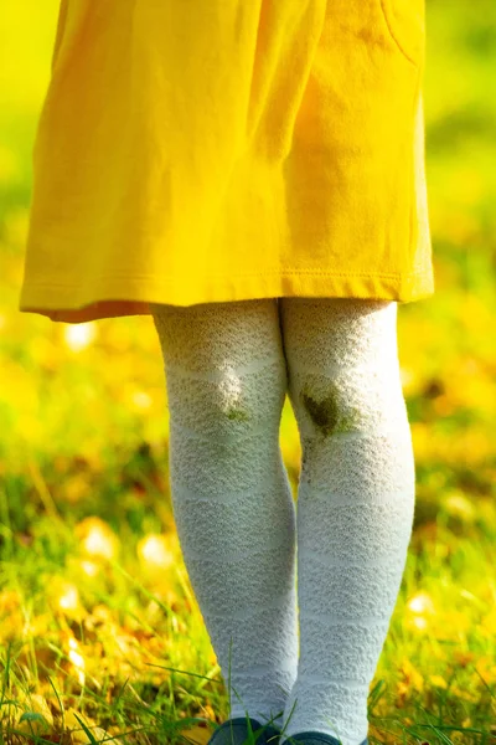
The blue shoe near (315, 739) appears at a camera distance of 1.47 m.
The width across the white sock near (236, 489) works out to 0.09 m.
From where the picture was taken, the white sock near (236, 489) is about 1.49 m away.
